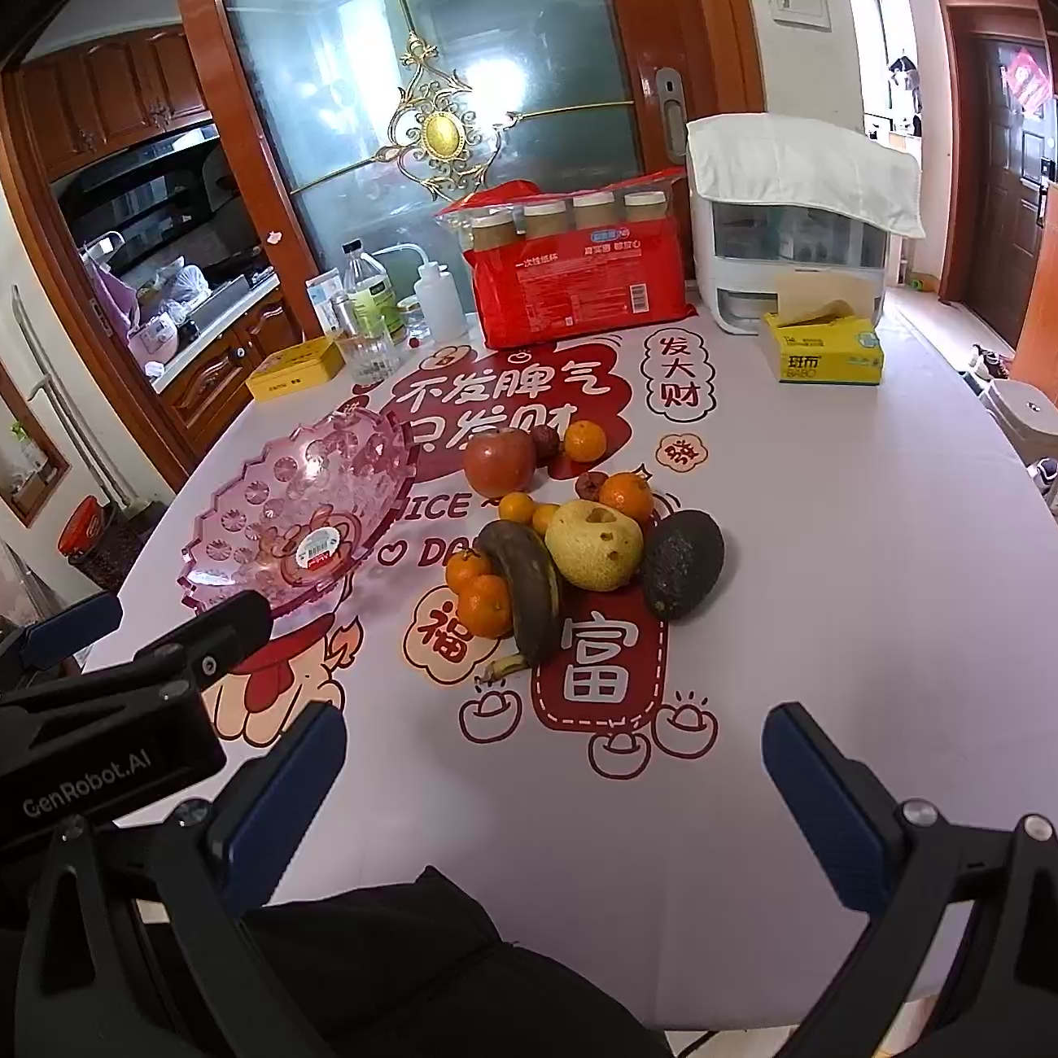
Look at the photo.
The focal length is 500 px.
Answer: to be horizontally centred in the photo, the fruit bowl @ (315,501) moves right.
Compared with the avocado, the fruit bowl @ (315,501) sits to the left in the photo.
If the robot picked up the dark bruised banana, it would carry it to the fruit bowl @ (315,501) by moving it to the left in the frame.
The fruit bowl @ (315,501) sits, compared with the red apple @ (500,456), to the left in the photo.
